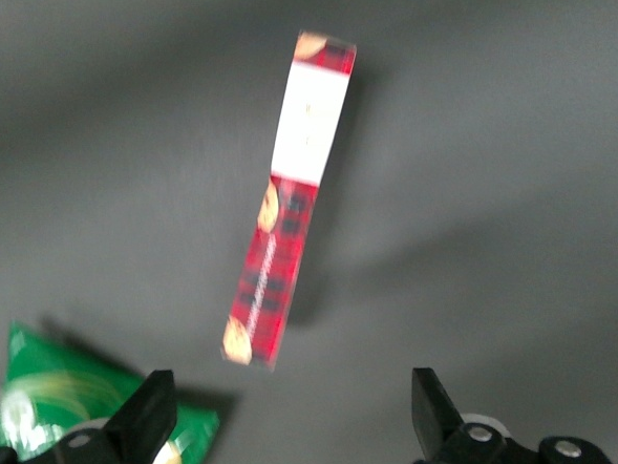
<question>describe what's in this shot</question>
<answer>A long, narrow red plaid package with cookie pictures and a white panel lies on a grey surface, with a shiny green bag at the lower left and two black gripper fingers at the bottom edge.</answer>
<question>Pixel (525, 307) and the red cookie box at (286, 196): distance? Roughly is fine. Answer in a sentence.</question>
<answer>It's about 226 millimeters.</answer>
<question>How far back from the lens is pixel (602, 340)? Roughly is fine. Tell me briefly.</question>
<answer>Roughly 336 millimeters.</answer>
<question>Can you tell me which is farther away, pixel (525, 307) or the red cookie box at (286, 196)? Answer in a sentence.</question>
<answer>My answer is pixel (525, 307).</answer>
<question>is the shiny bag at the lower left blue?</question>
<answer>No, the shiny bag at the lower left is green.</answer>
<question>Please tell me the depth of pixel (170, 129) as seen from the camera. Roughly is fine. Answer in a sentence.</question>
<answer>It's about 333 millimeters away.</answer>
